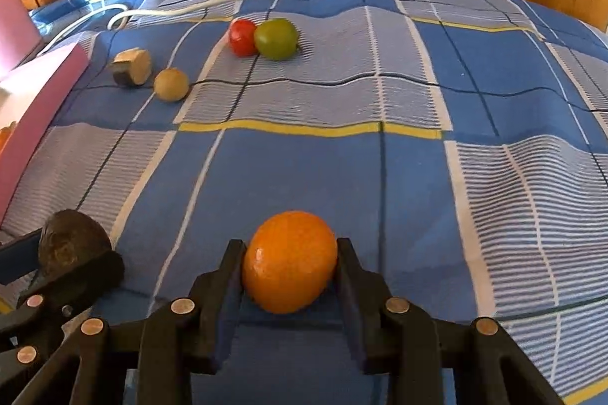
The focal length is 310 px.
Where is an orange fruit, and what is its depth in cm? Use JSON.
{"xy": [290, 257], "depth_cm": 9.8}
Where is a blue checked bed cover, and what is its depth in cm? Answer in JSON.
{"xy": [495, 162], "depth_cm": 14.2}
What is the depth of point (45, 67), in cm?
26.4
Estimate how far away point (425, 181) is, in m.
0.14
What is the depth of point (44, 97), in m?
0.21
